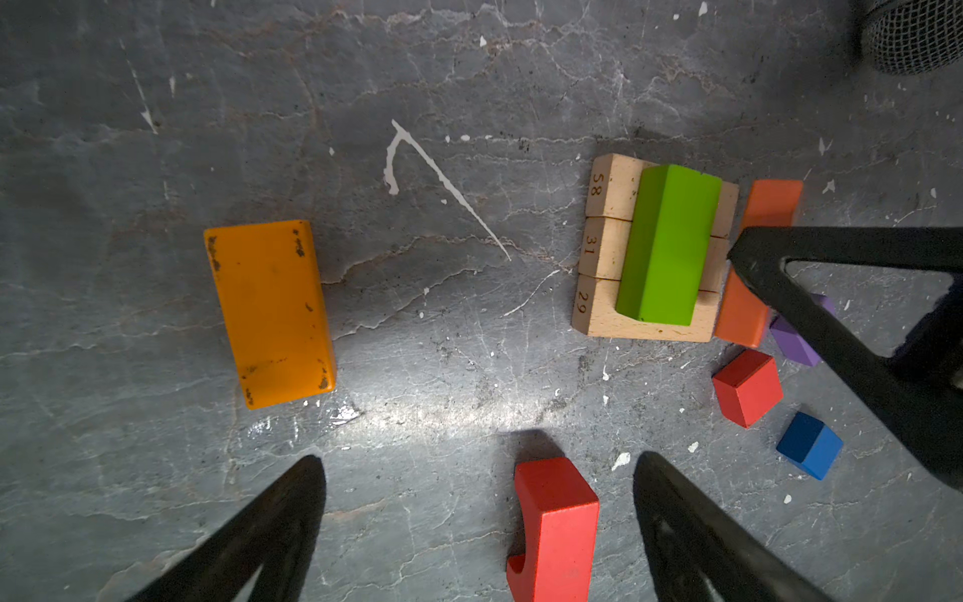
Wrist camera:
### If I'm the end effector, what's the offset to the yellow-orange block at pixel (271, 312) from my fingertips in inches?
2.7 inches left, 1.1 inches up and 1.5 inches forward in the hand's frame.

### If I'm the end effector, what's the offset to the orange-red block at pixel (771, 201) from my fingertips in inches?
4.4 inches right, 2.2 inches up and 2.5 inches forward in the hand's frame.

### If I'm the end effector, what's the offset to the green block at pixel (670, 245) from my fingertips in inches?
3.1 inches right, 1.6 inches up and 2.7 inches forward in the hand's frame.

